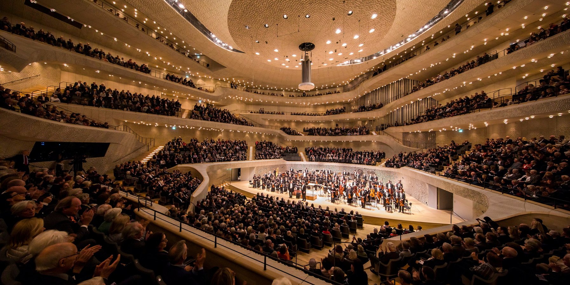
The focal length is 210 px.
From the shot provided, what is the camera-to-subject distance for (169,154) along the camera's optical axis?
52.7 feet

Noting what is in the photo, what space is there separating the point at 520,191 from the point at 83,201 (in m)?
12.1

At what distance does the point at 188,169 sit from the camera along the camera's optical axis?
15.7 m

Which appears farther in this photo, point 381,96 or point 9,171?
point 381,96

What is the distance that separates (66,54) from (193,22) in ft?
28.7

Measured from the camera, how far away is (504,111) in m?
11.1

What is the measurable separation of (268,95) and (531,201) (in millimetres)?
28283

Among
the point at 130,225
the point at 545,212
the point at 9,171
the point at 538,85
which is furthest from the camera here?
the point at 538,85

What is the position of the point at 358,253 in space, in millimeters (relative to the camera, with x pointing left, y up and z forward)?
(-1962, -2971, 5758)

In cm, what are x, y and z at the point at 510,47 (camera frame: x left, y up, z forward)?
(-1265, 533, 1205)

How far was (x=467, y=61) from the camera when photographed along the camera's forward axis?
17344 mm

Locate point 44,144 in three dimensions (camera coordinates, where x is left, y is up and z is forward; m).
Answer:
(11.18, -0.09, 9.99)

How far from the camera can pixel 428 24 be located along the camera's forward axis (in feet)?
56.3

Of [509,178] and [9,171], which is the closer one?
[9,171]

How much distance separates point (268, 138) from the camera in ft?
98.4

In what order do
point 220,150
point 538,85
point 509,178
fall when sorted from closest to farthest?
1. point 509,178
2. point 538,85
3. point 220,150

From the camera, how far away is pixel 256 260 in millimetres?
3428

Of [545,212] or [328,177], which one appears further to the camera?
[328,177]

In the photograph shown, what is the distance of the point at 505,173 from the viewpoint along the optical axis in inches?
340

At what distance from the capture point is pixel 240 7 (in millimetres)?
9555

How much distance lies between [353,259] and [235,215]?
506 centimetres

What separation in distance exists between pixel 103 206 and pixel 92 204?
105 centimetres

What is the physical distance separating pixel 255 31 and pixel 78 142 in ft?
36.0
